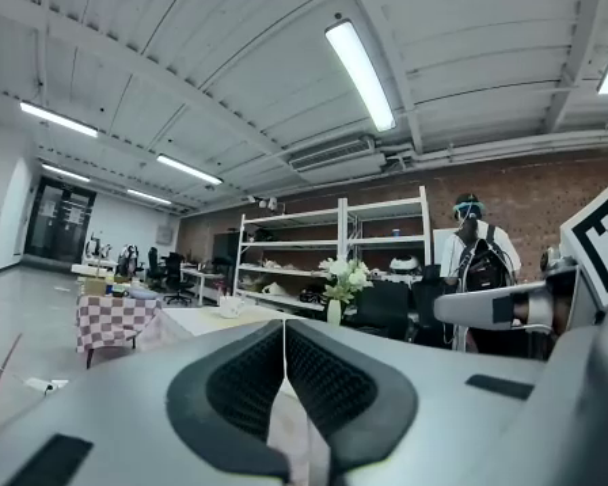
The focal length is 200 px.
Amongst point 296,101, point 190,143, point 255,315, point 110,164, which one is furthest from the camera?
point 110,164

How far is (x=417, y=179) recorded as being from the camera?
2.714m

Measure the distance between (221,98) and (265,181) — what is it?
91.27 inches

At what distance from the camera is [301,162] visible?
9.595 feet

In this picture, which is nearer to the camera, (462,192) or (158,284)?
(462,192)

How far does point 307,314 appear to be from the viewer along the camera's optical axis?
2.891 m

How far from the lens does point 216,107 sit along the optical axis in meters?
1.951

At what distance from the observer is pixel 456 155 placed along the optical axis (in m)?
2.163

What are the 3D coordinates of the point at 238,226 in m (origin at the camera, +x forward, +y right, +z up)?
(4.664, -1.556, 0.390)

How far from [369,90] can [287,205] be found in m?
2.814

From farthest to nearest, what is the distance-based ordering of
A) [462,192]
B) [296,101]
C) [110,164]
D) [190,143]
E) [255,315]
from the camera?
[110,164], [190,143], [462,192], [296,101], [255,315]

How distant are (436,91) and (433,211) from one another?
1495 millimetres

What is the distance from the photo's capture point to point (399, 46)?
122.8 centimetres

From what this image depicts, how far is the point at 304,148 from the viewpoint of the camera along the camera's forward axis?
2998 millimetres

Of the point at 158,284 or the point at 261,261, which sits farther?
the point at 158,284

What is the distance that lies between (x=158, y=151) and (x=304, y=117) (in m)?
2.751

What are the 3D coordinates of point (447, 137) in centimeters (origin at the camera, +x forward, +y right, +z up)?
(234.2, 202.2, 139.2)

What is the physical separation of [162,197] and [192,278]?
7.736 feet

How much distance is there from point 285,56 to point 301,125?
104.2 cm

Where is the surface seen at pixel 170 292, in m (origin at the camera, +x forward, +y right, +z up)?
(4.618, -3.408, -1.361)

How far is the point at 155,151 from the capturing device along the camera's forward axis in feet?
9.615

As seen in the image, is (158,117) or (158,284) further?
(158,284)

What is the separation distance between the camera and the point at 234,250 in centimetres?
406.9
